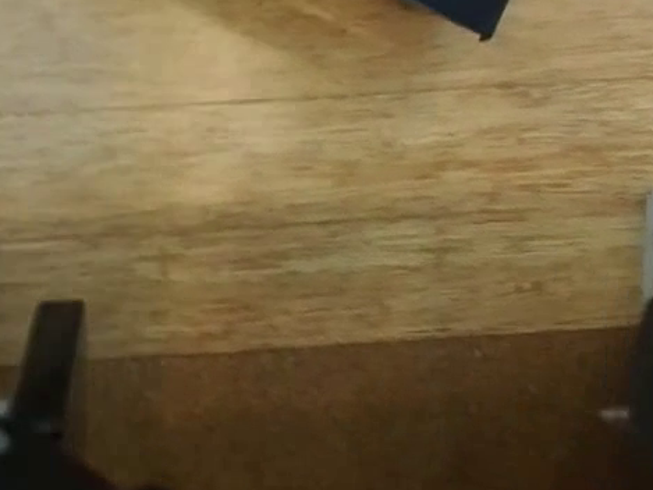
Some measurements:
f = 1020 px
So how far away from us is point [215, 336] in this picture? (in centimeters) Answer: 113.6
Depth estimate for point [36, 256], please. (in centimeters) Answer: 109.2
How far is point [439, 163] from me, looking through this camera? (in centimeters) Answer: 115.1
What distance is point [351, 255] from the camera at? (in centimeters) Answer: 114.9
